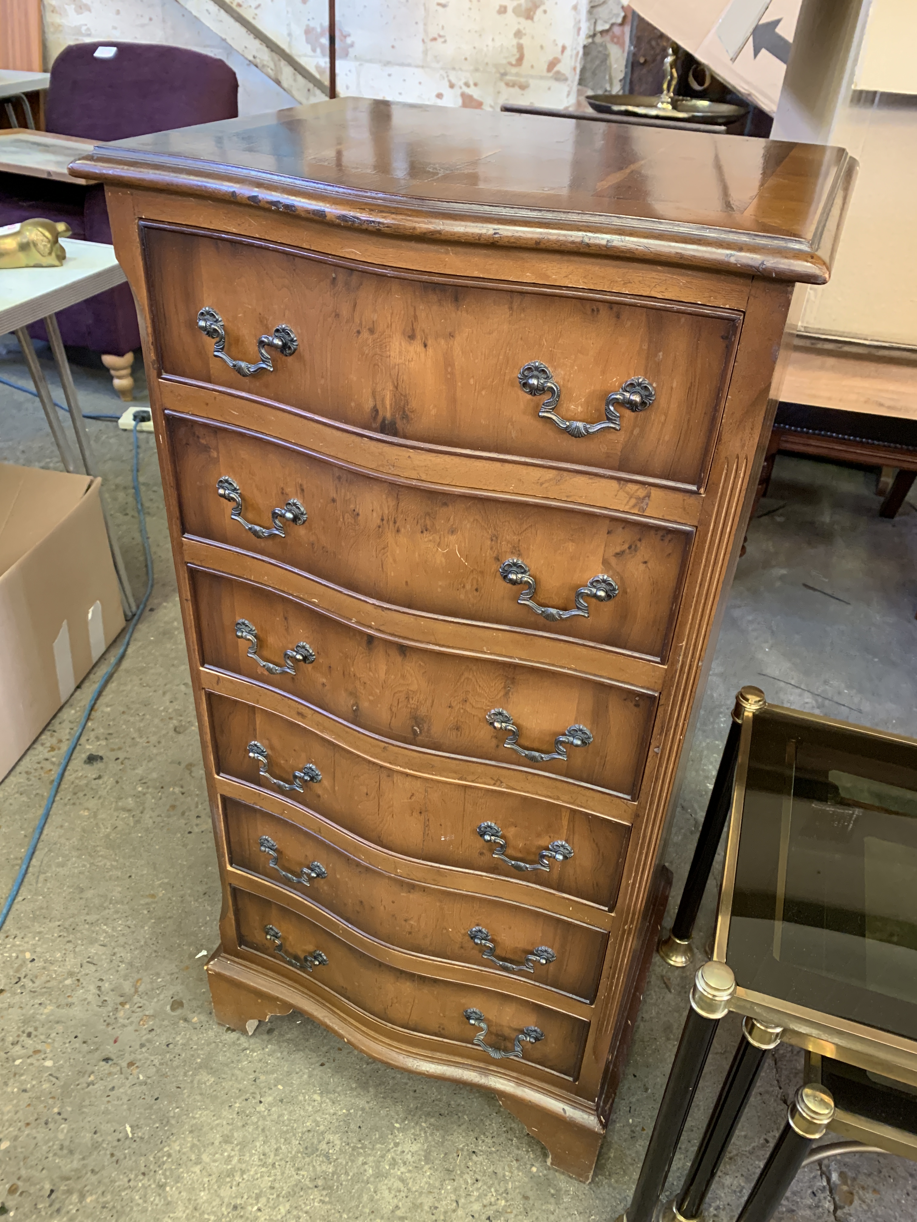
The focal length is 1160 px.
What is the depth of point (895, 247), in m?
1.059
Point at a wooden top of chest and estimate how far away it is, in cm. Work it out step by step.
Pixel: (511, 183)
Edges: (83, 159), (841, 208)
Apparent size = sqrt((841 - 83)**2 + (208 - 159)**2) = 760 px
Actual size ~ 55.5 cm
Distance = focal length * actual size / apparent size = 1160 * 55.5 / 760 = 84.7 cm
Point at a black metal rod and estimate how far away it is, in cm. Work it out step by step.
Pixel: (708, 840)
Edges: (679, 940), (737, 722)
Apparent size = sqrt((737 - 679)**2 + (940 - 722)**2) = 226 px
Actual size ~ 26.3 cm
Distance = focal length * actual size / apparent size = 1160 * 26.3 / 226 = 135.0 cm
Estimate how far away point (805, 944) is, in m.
0.982
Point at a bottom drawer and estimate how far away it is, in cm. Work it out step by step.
Pixel: (406, 990)
Edges: (237, 924), (580, 1058)
Apparent size = sqrt((580 - 237)**2 + (1058 - 924)**2) = 368 px
Actual size ~ 37.9 cm
Distance = focal length * actual size / apparent size = 1160 * 37.9 / 368 = 119.5 cm
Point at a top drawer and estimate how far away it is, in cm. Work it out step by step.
Pixel: (449, 356)
Edges: (150, 297), (718, 405)
Apparent size = sqrt((718 - 150)**2 + (405 - 297)**2) = 578 px
Actual size ~ 41.5 cm
Distance = focal length * actual size / apparent size = 1160 * 41.5 / 578 = 83.3 cm
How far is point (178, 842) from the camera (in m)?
1.589
